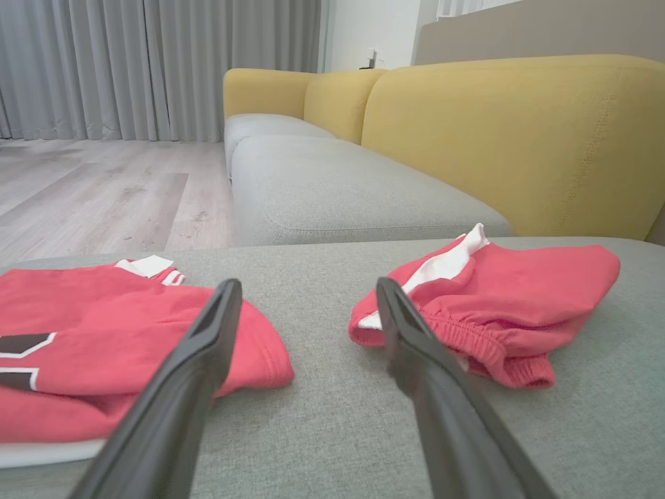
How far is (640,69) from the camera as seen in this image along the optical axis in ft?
2.136

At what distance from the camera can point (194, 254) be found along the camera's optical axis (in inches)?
15.21

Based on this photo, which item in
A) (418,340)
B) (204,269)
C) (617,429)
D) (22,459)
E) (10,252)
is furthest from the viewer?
(10,252)

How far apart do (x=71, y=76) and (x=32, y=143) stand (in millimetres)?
681

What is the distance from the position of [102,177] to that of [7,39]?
197.2 cm

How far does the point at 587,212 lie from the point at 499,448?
2.708 feet

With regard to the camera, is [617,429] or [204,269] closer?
[617,429]

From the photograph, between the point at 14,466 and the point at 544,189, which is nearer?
the point at 14,466

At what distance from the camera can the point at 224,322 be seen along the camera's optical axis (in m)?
0.082

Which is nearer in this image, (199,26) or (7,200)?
(7,200)

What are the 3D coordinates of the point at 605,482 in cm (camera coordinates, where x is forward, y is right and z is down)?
(18.4, 15.2, 12.9)

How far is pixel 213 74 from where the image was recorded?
10.551ft

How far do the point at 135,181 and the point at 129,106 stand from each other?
1.663 metres

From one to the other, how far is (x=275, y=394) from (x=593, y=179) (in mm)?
760

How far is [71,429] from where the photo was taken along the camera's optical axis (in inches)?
5.93

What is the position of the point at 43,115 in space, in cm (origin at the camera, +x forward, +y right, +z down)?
(286.9, -262.8, -123.1)

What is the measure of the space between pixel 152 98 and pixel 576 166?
138.03 inches

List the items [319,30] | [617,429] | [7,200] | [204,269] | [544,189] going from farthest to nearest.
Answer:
1. [319,30]
2. [7,200]
3. [544,189]
4. [204,269]
5. [617,429]

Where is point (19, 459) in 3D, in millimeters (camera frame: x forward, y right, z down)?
(148, -158, 106)

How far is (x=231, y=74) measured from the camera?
8.441 ft

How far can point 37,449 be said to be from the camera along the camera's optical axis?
15.0cm

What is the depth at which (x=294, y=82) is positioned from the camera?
8.614ft

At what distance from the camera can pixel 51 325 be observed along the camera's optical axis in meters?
0.197
